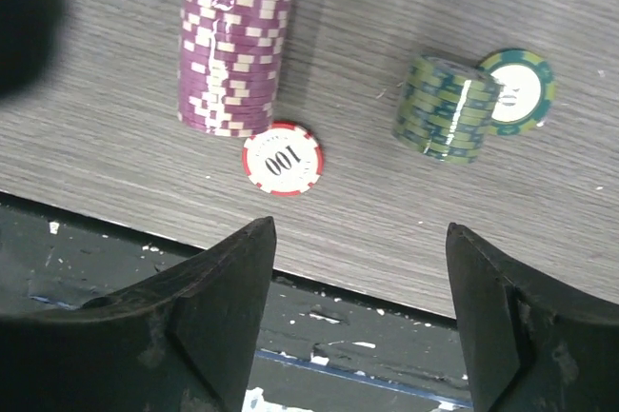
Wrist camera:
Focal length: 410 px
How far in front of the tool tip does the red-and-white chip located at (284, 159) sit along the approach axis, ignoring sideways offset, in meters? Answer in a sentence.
The forward offset of the red-and-white chip located at (284, 159) from the gripper's fingertips along the approach axis is 0.060 meters.
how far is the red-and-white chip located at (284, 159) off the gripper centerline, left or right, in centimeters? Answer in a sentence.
Lining my fingers up with the red-and-white chip located at (284, 159) takes a sideways move of 3.8 centimeters left.
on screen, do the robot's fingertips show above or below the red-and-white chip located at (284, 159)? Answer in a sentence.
In the shot, the robot's fingertips are below the red-and-white chip located at (284, 159).
